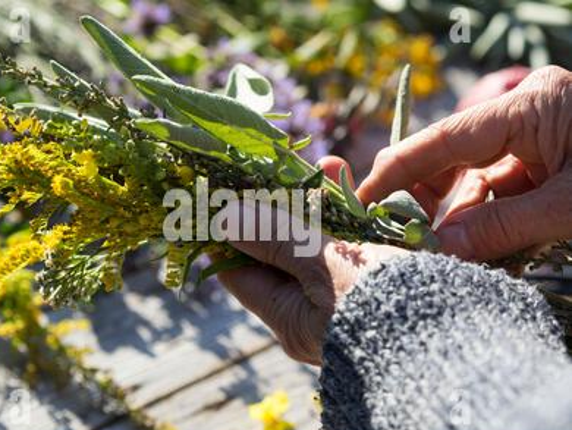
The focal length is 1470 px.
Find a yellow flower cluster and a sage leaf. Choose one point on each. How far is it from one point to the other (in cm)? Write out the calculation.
Yellow flower cluster: at (15, 261), depth ≈ 76.6 cm
Sage leaf: at (220, 116), depth ≈ 74.8 cm
Gap in the image plane ≈ 13.0 cm
Depth gap = 76.6 - 74.8 = 1.8 cm
Distance = sqrt(gap in the image plane^2 + depth gap^2) = sqrt(13.0^2 + 1.8^2) = 13.1 cm
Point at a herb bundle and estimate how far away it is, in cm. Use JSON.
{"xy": [143, 162], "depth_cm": 75.6}
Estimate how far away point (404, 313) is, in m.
0.69
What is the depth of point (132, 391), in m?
0.97
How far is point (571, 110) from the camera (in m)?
0.79
